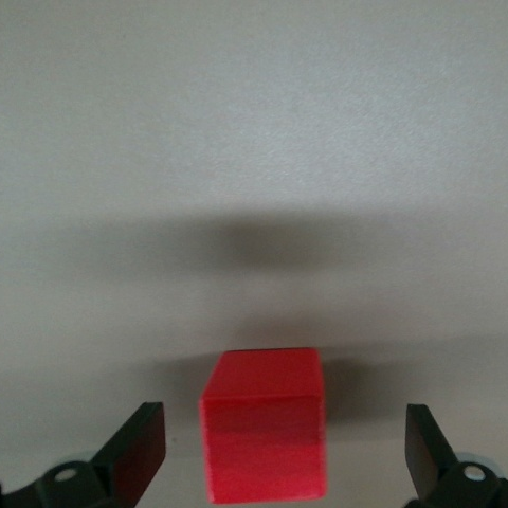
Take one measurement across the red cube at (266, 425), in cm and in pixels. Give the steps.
Actual size ≈ 4.9 cm
Edge pixels: (202, 428), (324, 423)
Size in pixels = √((324 - 202)² + (428 - 423)²) = 122 px
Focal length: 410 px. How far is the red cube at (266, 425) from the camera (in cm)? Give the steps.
Distance = focal length · actual size / size in pixels = 410 · 4.9 / 122 = 16.5 cm
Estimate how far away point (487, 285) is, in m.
0.21
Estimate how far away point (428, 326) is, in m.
0.21
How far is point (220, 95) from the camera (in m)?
0.19
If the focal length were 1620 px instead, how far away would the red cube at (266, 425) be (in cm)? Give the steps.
Distance = focal length · actual size / size in pixels = 1620 · 4.9 / 122 = 65.1 cm
